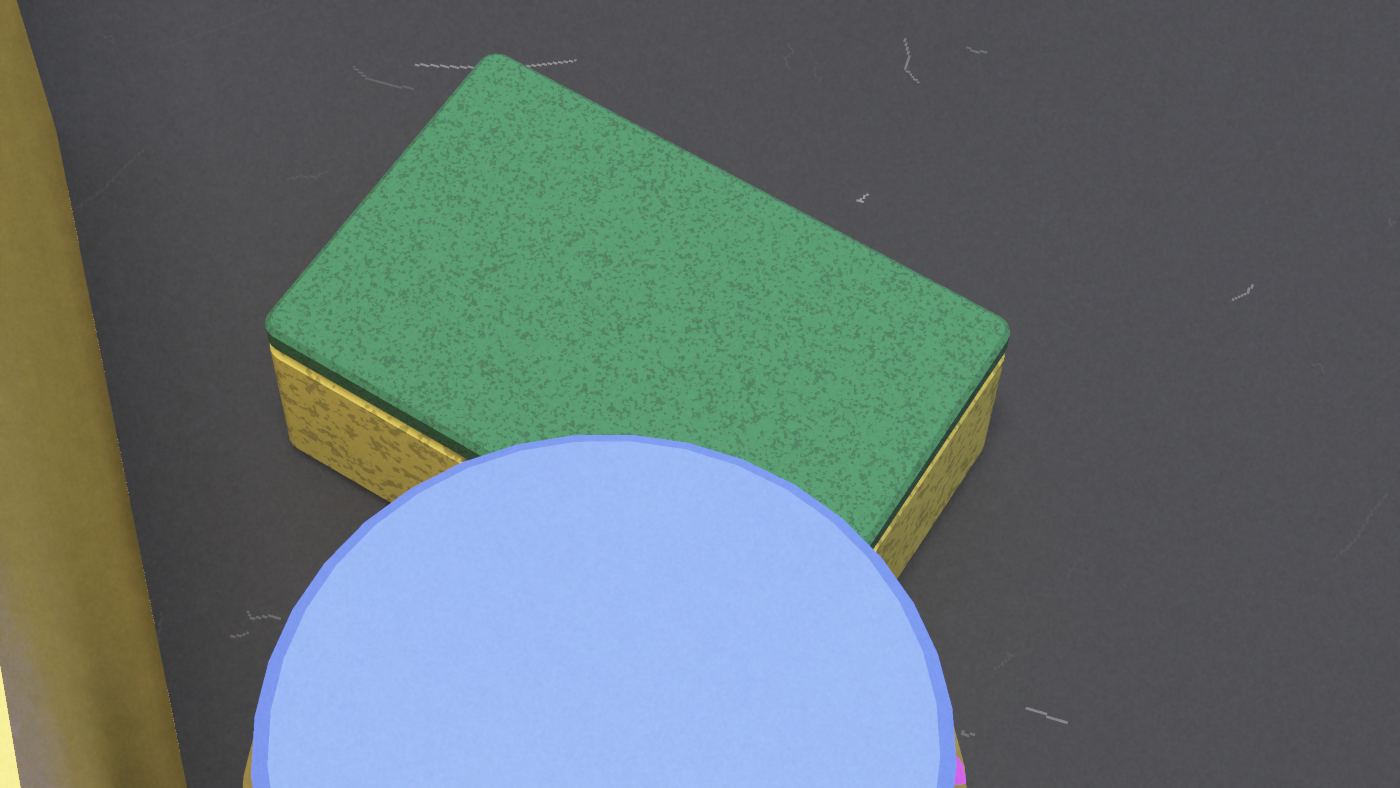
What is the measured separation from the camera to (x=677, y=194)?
18.46 inches

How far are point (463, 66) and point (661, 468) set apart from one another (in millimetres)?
227

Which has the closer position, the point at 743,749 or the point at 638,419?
the point at 743,749

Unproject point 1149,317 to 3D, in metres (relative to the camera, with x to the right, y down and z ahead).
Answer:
(0.083, -0.014, 0.507)

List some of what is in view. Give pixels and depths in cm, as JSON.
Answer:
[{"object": "sponge", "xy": [624, 318], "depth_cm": 45.6}]

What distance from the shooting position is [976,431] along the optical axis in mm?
474

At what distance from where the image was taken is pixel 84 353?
1.469 ft

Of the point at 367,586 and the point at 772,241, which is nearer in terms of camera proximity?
the point at 367,586

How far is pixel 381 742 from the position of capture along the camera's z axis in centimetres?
30.2

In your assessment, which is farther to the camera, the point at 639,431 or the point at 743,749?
the point at 639,431

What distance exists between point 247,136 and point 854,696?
0.830 ft

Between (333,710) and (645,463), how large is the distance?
0.046 meters

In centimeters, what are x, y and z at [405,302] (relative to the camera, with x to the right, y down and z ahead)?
(-4.9, -1.5, 45.7)

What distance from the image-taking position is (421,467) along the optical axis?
46.1 cm

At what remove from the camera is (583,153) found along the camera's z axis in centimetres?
47.3

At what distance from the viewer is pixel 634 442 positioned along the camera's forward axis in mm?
322

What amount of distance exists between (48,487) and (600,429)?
14.2 cm

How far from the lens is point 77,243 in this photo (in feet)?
1.657
